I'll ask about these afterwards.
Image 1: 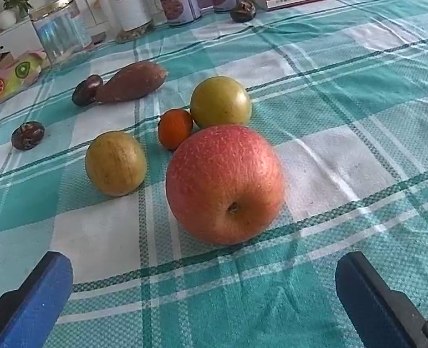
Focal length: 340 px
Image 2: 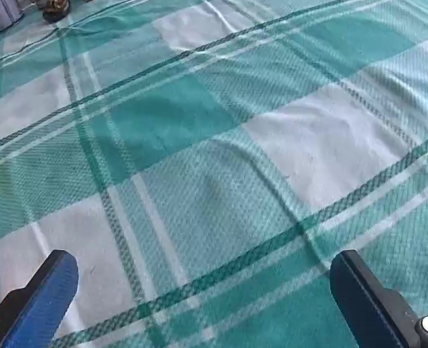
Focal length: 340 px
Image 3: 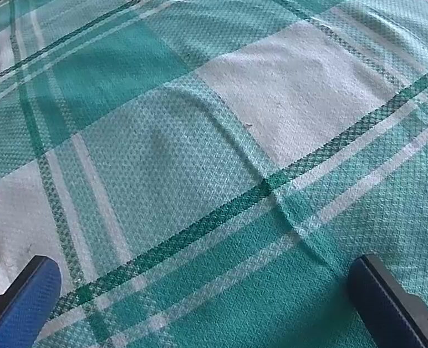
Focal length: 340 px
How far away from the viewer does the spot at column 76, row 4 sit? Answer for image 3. 24 centimeters.
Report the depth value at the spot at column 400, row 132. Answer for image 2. 19 centimeters.
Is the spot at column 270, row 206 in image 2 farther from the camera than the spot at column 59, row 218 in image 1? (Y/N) N.
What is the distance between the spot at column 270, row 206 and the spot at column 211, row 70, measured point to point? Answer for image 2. 13 centimeters.
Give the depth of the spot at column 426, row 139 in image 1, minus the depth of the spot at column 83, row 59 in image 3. 3 centimeters.
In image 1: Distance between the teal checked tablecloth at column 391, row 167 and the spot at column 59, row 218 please 26 centimeters.
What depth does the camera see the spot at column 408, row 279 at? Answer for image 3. 10 centimeters.
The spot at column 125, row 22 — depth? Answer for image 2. 32 centimeters.
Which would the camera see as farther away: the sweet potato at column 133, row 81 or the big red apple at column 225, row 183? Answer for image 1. The sweet potato.
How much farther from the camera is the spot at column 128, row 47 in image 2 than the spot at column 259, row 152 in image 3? 15 centimeters.
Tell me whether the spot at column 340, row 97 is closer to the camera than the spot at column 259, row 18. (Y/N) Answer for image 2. Y.
